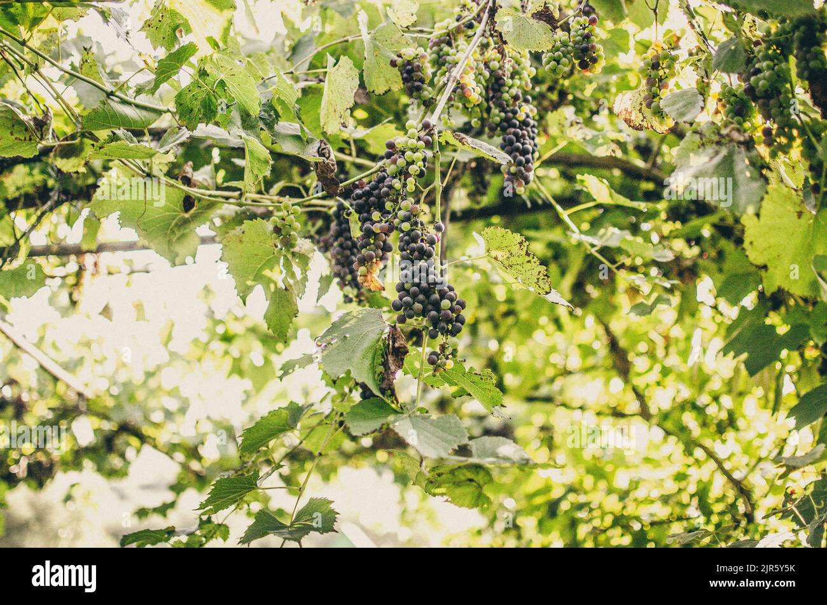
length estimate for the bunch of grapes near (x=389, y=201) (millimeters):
160
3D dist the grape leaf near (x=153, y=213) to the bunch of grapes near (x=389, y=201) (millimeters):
326
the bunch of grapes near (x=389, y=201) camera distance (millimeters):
763
